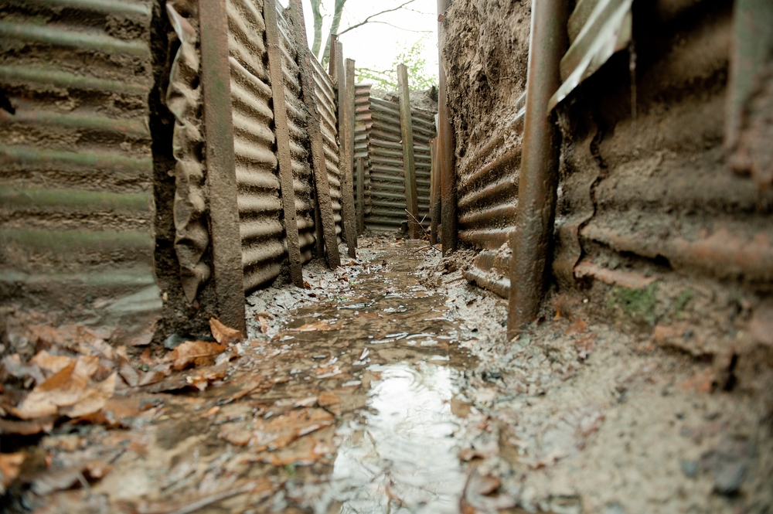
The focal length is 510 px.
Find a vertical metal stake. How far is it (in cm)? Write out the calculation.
Pixel: (345, 154)
Edges: (338, 42), (352, 257)
Apparent span = √((352 − 338)² + (257 − 42)²) = 215 px
Actual span ≈ 180.0 cm
Distance from the camera = focal length × actual span / apparent span = 510 × 180.0 / 215 = 427.0 cm
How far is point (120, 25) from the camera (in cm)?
180.8
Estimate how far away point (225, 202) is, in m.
2.01
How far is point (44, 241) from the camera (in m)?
1.74
